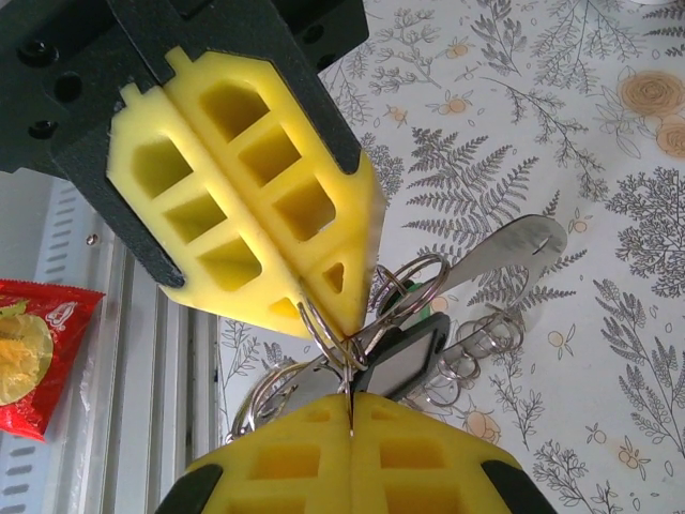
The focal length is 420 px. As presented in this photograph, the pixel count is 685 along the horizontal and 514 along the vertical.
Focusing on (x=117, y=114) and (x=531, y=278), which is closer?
(x=117, y=114)

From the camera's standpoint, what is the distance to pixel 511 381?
0.229 m

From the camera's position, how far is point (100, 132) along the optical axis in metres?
0.083

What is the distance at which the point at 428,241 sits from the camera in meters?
0.273

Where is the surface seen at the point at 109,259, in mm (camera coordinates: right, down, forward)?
(-182, 2, 320)

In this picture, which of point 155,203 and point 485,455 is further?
point 155,203

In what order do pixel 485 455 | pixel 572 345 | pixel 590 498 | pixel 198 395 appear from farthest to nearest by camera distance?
pixel 198 395, pixel 572 345, pixel 590 498, pixel 485 455

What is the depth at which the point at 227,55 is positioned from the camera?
0.078 metres

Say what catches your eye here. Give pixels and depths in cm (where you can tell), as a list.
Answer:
- black key (400, 359)
- flat silvery blade (503, 252)
- red snack packet (33, 353): 26.8 cm

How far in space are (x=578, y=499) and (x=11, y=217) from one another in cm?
46.5

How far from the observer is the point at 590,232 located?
25.3cm

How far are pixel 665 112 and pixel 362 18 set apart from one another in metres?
0.258

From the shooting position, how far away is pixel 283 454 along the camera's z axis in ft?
0.234

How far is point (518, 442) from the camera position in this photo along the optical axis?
0.217 m

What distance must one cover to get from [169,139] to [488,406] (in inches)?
8.31

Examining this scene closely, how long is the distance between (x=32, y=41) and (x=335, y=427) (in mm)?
93

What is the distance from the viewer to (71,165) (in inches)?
3.33

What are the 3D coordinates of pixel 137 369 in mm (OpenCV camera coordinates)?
(-141, 77, 280)
